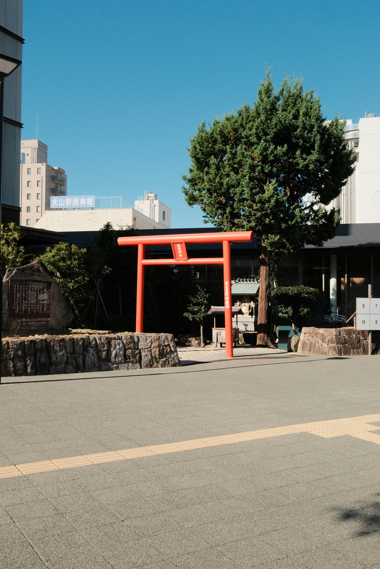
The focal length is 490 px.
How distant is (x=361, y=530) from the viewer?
3504 mm

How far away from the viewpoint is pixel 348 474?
470cm

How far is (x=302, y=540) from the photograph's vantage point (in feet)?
10.9

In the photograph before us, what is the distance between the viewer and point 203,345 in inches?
795

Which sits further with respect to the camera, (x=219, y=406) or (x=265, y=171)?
(x=265, y=171)

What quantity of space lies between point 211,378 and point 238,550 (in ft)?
25.5

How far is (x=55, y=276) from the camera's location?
1620cm

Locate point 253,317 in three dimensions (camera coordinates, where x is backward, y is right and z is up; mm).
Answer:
(-21953, 2840, -1506)

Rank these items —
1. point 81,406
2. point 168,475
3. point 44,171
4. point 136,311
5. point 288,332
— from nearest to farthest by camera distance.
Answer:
point 168,475, point 81,406, point 136,311, point 288,332, point 44,171

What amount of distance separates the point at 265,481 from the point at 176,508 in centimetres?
102

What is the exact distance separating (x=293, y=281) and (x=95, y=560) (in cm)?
2230

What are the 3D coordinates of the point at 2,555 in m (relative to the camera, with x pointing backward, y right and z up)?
(-3.07, -1.18, -1.71)

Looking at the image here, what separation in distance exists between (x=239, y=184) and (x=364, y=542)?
15.6 m

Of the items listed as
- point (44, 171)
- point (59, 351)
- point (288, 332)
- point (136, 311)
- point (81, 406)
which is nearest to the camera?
point (81, 406)

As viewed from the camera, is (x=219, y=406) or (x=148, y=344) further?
(x=148, y=344)

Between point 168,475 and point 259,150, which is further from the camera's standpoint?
point 259,150

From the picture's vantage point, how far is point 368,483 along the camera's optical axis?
4.48 meters

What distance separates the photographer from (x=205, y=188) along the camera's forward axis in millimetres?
18672

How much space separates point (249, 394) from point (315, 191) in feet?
38.8

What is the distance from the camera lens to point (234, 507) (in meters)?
3.85

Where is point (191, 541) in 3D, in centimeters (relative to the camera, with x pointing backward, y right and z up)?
(-328, 1, -173)

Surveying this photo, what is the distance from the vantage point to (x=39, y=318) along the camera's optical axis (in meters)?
12.3

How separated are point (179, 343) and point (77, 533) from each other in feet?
57.2
